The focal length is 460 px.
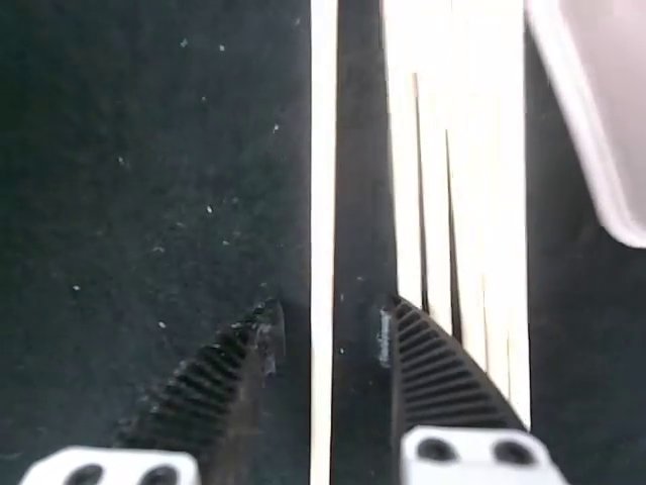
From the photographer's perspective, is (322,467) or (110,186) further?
(322,467)

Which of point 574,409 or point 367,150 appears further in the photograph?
point 574,409

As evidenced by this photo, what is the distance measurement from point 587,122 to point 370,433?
0.109 meters

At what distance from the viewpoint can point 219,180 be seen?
4.58 inches

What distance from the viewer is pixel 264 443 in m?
0.147

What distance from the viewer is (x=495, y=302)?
133mm

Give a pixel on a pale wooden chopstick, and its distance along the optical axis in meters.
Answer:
(323, 152), 0.115 meters

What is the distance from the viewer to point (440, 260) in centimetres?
12.8

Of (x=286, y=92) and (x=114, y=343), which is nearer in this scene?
(x=286, y=92)

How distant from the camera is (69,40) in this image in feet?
0.337

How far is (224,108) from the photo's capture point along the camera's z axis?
0.110 m

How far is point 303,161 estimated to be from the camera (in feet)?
0.380

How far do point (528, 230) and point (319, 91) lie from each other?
6.8cm

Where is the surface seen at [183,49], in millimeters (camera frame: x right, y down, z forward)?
(-30, -42, 105)

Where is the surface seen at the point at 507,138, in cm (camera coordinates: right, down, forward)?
(4.8, -2.4, 11.6)

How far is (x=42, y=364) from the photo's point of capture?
0.435ft

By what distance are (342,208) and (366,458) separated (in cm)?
8.6

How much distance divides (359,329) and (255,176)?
0.054 meters
